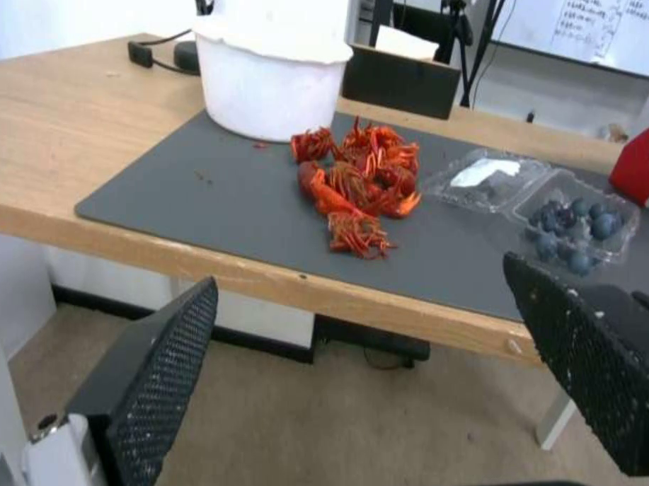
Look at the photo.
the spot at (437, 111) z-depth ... 69.4 centimeters.
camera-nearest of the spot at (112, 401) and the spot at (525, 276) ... The spot at (112, 401).
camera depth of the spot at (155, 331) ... 9.1 centimeters.
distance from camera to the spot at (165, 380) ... 8.8 centimeters.
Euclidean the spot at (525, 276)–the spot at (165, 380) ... 10.4 centimeters.
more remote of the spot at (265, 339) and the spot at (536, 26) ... The spot at (536, 26).
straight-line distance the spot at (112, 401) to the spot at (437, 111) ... 71.7 centimeters.
